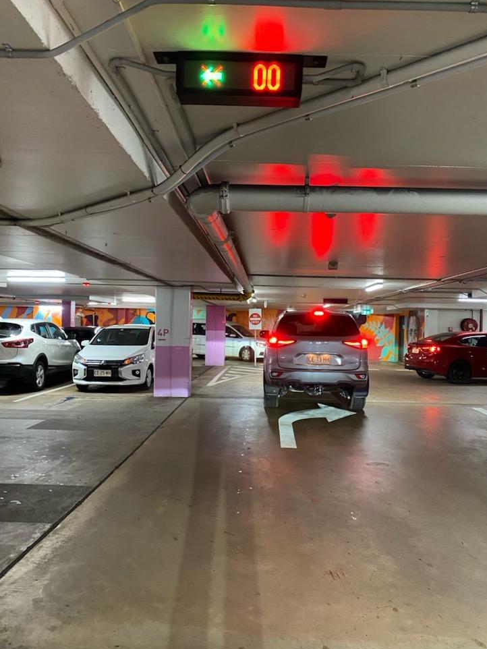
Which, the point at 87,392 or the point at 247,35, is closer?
the point at 247,35

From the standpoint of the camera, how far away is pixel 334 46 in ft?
7.00

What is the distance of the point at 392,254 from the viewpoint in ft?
24.5

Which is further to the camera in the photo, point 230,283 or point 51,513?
point 230,283

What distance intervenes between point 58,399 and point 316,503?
7.00 m

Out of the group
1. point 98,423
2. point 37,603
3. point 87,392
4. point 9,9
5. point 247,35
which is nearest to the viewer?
point 9,9

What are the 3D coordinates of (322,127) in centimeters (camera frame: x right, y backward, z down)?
(55, -298, -139)

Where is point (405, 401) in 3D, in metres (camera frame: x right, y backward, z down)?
(3.66, -9.57, 1.74)

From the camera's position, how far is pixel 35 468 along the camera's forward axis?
15.4 feet

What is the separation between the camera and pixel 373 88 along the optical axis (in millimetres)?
2320

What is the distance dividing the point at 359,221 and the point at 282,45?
3425 millimetres

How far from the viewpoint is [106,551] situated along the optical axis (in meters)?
3.01

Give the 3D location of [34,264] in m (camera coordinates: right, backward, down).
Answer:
(-4.09, -8.38, -1.17)

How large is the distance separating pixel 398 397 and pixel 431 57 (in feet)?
29.7

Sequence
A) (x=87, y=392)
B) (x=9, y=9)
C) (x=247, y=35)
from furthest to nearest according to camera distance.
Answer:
1. (x=87, y=392)
2. (x=247, y=35)
3. (x=9, y=9)

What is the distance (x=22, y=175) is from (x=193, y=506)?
309 cm

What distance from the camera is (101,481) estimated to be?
4.33 m

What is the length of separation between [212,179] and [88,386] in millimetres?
8173

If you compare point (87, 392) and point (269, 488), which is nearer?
point (269, 488)

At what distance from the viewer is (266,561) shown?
2.93m

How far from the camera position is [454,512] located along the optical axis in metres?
3.75

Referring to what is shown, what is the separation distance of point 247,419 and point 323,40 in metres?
6.08

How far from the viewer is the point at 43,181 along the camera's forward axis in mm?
3499
